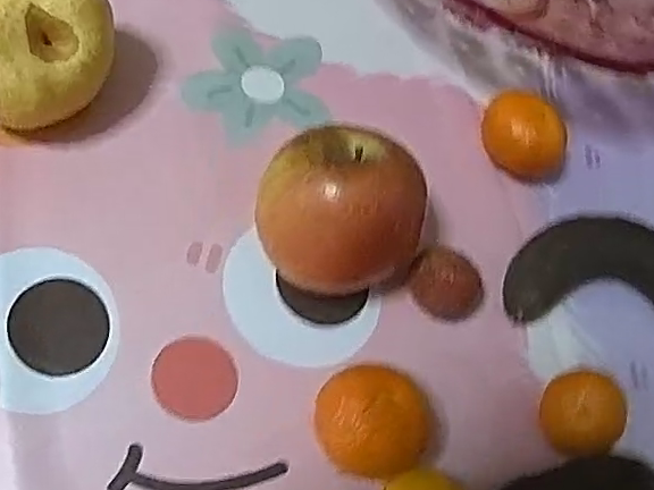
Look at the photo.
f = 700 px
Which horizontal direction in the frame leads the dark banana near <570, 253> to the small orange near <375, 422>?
Left

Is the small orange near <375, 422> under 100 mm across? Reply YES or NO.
YES

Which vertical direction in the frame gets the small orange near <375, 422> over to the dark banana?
Up

